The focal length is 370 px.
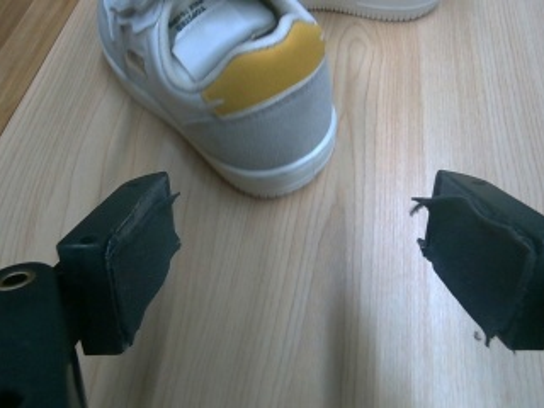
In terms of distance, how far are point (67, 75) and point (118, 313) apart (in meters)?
0.191

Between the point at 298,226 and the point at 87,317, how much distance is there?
0.336 feet

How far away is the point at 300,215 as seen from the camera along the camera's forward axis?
0.166m

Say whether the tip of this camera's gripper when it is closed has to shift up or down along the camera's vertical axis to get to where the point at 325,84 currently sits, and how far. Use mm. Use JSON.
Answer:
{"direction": "up", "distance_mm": 40}

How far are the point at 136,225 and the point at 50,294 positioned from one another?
23 millimetres

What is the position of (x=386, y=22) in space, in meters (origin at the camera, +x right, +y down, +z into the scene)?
(0.067, -0.106, 0.214)

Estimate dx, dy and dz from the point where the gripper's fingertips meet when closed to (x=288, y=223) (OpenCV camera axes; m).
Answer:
(0.001, 0.013, 0.058)

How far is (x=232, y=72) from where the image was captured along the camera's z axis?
11.9 cm

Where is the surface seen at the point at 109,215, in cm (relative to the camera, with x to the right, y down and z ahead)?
(-3.6, 0.2, 8.2)

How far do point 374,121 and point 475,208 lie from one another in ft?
0.365

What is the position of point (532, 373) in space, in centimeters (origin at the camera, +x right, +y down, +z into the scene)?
(9.5, 6.2, 13.2)

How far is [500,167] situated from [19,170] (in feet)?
0.773

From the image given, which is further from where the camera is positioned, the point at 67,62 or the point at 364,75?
the point at 67,62

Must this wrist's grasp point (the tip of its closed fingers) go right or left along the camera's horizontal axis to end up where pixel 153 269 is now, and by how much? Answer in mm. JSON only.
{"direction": "left", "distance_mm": 36}

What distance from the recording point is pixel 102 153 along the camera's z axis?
0.190 metres

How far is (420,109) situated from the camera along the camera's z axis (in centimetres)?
18.6

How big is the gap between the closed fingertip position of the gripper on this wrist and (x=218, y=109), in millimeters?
43

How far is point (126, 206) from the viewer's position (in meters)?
0.085

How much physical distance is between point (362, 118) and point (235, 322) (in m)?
0.116

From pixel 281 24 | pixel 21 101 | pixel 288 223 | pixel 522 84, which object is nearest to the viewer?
pixel 281 24

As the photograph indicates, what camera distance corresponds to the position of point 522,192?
0.162 meters

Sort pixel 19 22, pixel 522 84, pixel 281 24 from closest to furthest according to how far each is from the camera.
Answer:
pixel 281 24 → pixel 522 84 → pixel 19 22

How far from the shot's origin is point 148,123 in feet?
0.642

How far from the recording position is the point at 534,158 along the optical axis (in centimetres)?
16.9

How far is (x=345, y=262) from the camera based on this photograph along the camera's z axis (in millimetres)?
155

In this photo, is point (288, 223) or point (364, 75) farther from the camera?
point (364, 75)
